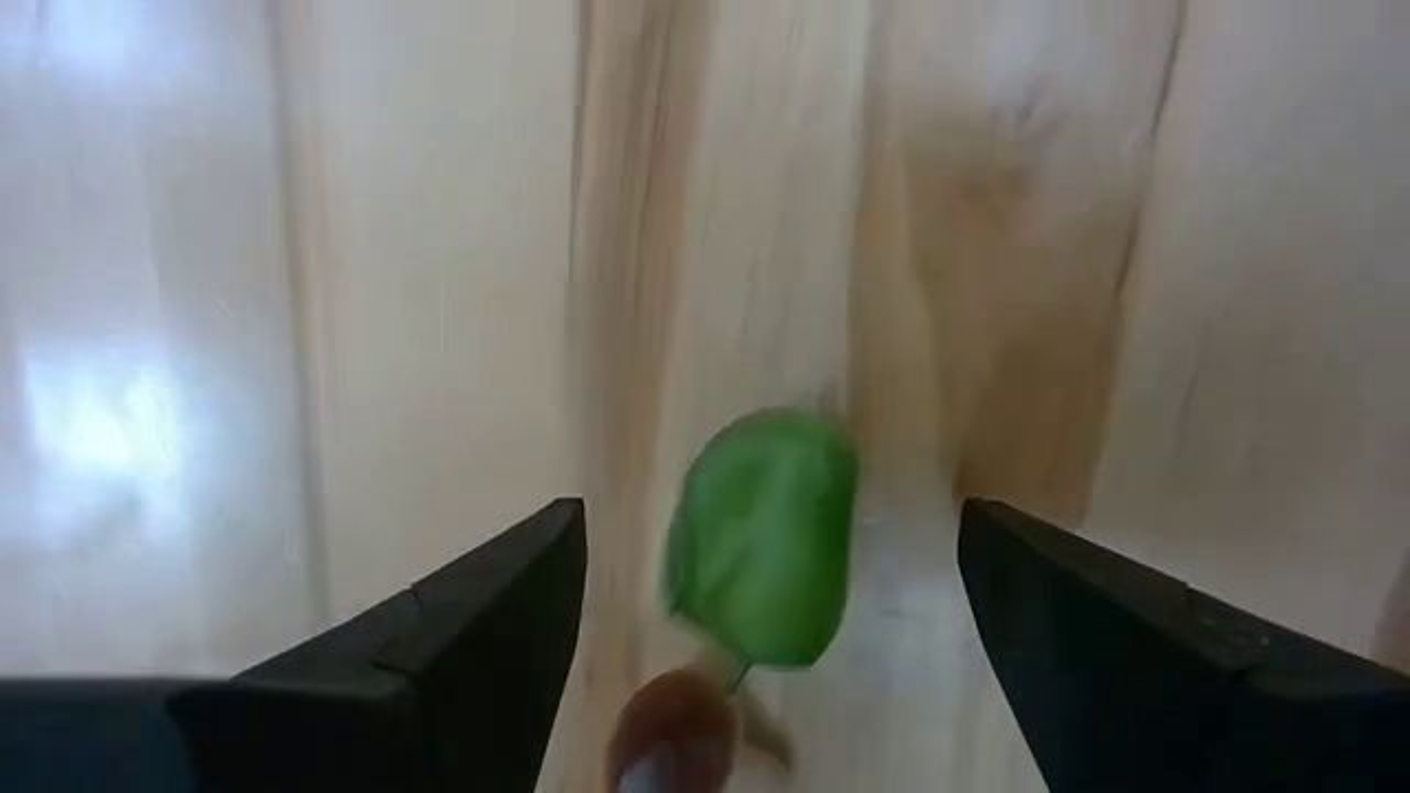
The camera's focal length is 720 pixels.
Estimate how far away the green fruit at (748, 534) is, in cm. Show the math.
True size: about 2.6 cm
Opposite edges: (671, 527), (849, 544)
Size in the image = sqrt((849 - 671)^2 + (544 - 527)^2) = 179 px
Depth = focal length * true size / size in the image = 720 * 2.6 / 179 = 10.5 cm
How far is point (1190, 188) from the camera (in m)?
0.097
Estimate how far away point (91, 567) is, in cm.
16.4
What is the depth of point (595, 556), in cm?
13.4
